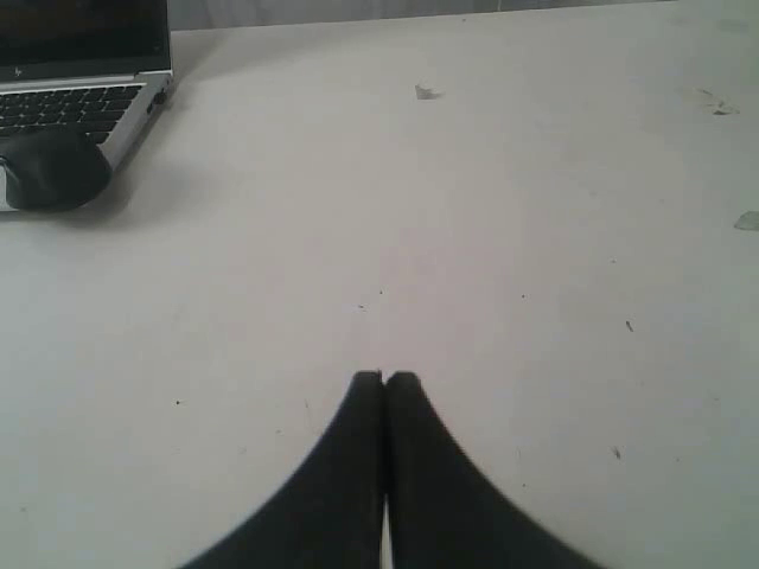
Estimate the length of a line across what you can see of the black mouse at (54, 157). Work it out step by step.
Physical size ≈ 5.1 cm
Edge pixels: (49, 128), (63, 210)
Apparent size = √((63 - 49)² + (210 - 128)²) = 83 px
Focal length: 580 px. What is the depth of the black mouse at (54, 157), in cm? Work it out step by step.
Distance from the camera = focal length × physical size / apparent size = 580 × 5.1 / 83 = 35.6 cm
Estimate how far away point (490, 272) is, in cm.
33.7
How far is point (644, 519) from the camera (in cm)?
22.3
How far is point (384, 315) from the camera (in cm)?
31.4
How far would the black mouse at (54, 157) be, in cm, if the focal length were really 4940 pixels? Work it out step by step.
Distance from the camera = focal length × physical size / apparent size = 4940 × 5.1 / 83 = 303.5 cm
